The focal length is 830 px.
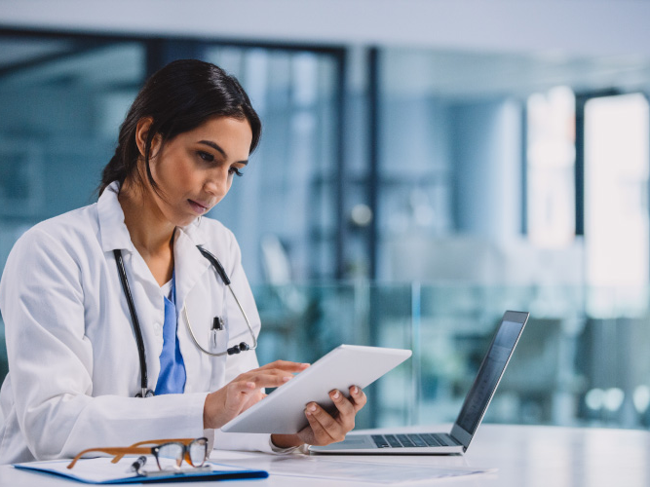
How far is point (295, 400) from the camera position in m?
1.26

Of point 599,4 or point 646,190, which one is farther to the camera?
point 646,190

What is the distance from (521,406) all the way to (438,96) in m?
5.77

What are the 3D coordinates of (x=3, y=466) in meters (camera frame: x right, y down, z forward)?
(-0.46, 0.32, 1.19)

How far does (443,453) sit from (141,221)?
75 centimetres

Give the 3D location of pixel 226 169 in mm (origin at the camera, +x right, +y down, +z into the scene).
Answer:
(-189, -141, 1597)

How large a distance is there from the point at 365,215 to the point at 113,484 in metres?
4.88

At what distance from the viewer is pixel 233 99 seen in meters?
1.61

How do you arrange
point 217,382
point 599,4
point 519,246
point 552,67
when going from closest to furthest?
1. point 217,382
2. point 519,246
3. point 599,4
4. point 552,67

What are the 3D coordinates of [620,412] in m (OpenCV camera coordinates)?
(1.38, 0.79, 3.91)

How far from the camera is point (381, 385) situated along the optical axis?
11.5 feet

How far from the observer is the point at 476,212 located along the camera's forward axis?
907 cm

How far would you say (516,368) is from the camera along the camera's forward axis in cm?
391

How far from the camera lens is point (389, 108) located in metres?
8.90

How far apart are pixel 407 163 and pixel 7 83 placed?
5094 millimetres

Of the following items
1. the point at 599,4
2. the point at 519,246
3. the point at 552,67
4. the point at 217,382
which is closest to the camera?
the point at 217,382

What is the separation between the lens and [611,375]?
3878 millimetres

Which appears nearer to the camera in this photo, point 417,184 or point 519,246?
point 519,246

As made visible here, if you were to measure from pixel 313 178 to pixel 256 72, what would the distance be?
75cm

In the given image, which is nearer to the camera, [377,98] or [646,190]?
[377,98]

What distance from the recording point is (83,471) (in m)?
1.09

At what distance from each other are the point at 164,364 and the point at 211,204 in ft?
1.06

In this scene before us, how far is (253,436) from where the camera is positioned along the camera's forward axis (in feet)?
4.75
